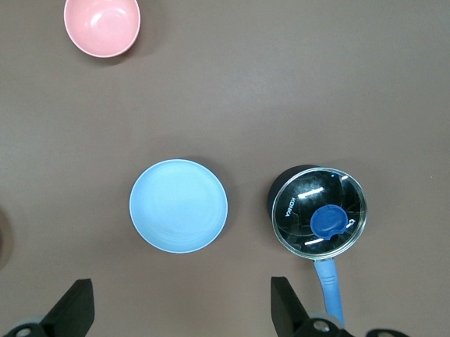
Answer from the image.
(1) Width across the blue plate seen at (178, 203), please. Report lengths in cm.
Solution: 20.0 cm.
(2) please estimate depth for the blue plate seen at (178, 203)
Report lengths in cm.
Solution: 63.5 cm.
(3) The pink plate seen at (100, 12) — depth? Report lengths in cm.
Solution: 56.7 cm.
